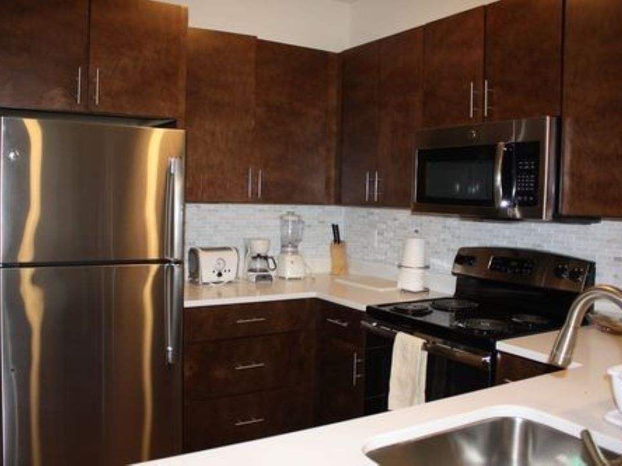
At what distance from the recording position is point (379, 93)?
3274mm

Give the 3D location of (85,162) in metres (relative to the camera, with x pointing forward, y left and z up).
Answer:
(2.46, 0.93, 0.29)

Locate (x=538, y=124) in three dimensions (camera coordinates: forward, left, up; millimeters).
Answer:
(2370, -884, 423)

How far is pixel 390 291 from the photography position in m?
3.20

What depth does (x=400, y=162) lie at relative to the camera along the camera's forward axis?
3123mm

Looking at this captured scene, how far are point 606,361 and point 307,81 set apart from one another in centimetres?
223

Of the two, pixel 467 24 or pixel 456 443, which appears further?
pixel 467 24

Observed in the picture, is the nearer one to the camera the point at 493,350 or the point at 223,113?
the point at 493,350

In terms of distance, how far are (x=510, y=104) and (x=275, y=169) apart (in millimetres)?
1361

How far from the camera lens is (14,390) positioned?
2378mm

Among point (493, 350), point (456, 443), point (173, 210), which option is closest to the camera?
point (456, 443)

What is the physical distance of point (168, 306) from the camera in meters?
2.65

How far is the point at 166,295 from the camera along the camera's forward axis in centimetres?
265

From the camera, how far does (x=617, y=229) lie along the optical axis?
2480 mm

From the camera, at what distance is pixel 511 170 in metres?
2.48

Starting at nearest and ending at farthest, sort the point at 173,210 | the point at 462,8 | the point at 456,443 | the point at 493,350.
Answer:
1. the point at 456,443
2. the point at 493,350
3. the point at 173,210
4. the point at 462,8

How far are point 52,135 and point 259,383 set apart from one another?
1.55 metres

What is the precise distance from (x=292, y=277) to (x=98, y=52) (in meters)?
1.63

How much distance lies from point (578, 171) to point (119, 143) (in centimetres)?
183

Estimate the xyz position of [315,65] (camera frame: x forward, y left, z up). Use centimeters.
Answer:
(351, -3, 97)

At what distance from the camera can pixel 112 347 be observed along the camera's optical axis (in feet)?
8.36

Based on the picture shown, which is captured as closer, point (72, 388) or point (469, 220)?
point (72, 388)

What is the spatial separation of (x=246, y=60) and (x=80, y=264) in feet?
4.77
